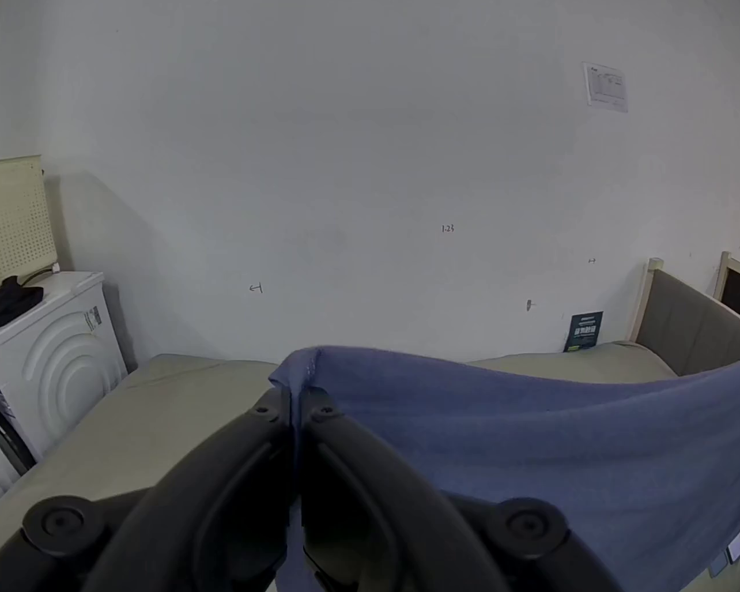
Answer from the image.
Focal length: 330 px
the depth at the surface at 205,113 in centimetres? Use a full sentence. -> In this image, the depth of the surface at 205,113 is roughly 85.2cm.
For this photo, is the surface at 465,223 or the surface at 512,331 closer to the camera? Use a full sentence. -> Checking the surface at 465,223 against the surface at 512,331, the one with less depth is the surface at 465,223.
Judging from the image, how far is the surface at 547,342 from the surface at 454,335 in centimetres? Use a full sentence. -> The straight-line distance between the surface at 547,342 and the surface at 454,335 is 41.5cm.
Quick one: depth of the surface at 454,335 in centimetres? Tell me briefly. -> The surface at 454,335 sits 119.1cm from the camera.
how far away is the surface at 207,339 from the camera in this shot
Give it in centimetres. Tell me briefly. -> Measured from the camera, the surface at 207,339 is 118.1cm away.
How long would a straight line from the surface at 512,331 to the surface at 205,113 be in centimetres? Use a full sentence. -> Between the surface at 512,331 and the surface at 205,113, the distance is 134.0cm.
What's the distance to the surface at 547,342 from the camera position in centimetres? Use a full sentence. -> From the viewpoint of this photo, the surface at 547,342 is 122.6cm away.
